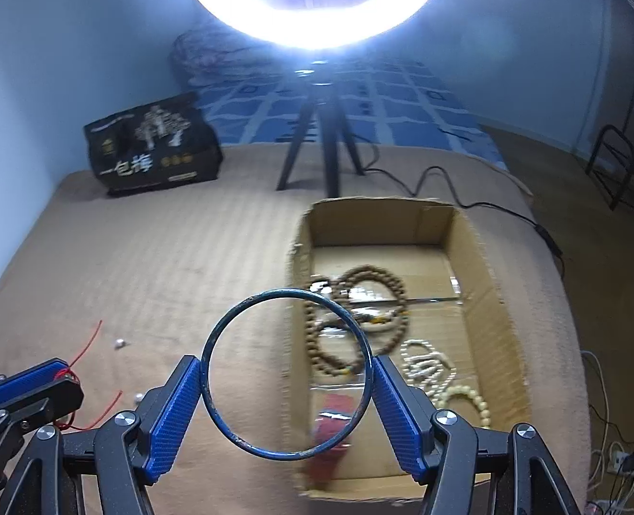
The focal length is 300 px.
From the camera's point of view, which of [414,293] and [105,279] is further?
[105,279]

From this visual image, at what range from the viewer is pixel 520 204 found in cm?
40.0

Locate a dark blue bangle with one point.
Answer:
(286, 376)

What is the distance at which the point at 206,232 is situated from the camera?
369mm

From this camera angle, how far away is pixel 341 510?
0.164m

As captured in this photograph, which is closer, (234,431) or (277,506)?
(277,506)

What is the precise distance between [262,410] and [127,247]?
1.007 feet

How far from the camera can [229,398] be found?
0.229 meters

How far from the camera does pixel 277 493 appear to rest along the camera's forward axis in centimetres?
17.5

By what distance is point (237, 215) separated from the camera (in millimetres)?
389

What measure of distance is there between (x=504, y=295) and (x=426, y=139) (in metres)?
0.380

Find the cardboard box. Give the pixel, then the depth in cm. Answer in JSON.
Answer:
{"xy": [498, 308], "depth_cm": 21.5}

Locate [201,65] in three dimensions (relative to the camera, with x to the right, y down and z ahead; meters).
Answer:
(-0.401, -0.725, 0.864)

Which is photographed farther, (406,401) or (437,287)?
(437,287)

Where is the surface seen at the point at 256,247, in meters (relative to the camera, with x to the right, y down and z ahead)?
(-0.071, -0.013, 0.347)

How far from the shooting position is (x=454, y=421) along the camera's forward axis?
70mm

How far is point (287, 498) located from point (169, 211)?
40.7cm

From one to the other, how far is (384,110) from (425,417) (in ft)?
2.362

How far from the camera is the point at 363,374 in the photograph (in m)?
0.236
